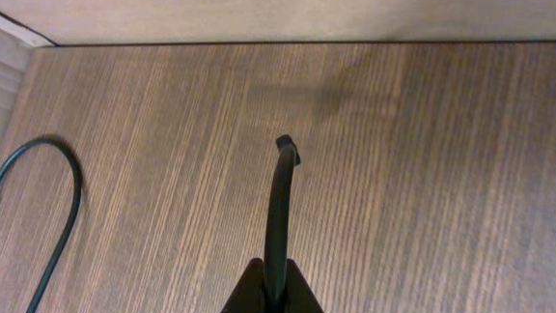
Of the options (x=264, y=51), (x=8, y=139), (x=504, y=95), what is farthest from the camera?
(x=8, y=139)

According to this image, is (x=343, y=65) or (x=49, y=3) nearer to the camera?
(x=343, y=65)

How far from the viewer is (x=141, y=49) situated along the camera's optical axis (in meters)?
0.283

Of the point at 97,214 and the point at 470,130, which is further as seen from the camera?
the point at 97,214

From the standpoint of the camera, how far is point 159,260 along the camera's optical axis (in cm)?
22.6

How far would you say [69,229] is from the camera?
0.849 ft

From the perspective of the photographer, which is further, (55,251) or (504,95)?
(55,251)

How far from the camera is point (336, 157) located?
196mm

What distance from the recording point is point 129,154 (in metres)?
0.260

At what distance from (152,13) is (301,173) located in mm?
164

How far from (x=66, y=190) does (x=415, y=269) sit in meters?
0.289

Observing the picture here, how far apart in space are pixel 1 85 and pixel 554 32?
0.474 m

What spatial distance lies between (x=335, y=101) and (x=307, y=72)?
3.0cm

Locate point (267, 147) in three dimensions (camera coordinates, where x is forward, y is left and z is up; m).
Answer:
(0.215, 0.007, 0.006)

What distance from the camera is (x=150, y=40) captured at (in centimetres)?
27.6

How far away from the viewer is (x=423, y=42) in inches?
7.58

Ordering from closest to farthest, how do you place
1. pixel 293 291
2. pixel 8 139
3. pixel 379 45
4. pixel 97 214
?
pixel 293 291 → pixel 379 45 → pixel 97 214 → pixel 8 139

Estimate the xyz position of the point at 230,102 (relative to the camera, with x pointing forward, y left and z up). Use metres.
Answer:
(0.234, 0.036, 0.040)

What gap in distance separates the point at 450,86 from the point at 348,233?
0.103 metres

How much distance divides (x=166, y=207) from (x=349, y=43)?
17.6cm

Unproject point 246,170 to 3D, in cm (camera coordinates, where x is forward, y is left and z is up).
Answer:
(21.7, 2.2, -1.0)

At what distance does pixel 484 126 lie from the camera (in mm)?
170

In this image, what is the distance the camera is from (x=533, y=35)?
16.7 centimetres
